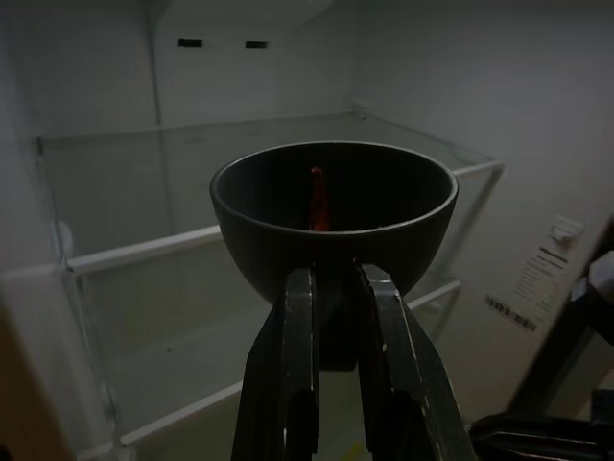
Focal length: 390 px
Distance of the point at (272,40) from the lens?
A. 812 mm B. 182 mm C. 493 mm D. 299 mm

C

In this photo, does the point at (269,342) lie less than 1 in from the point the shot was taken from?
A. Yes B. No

B

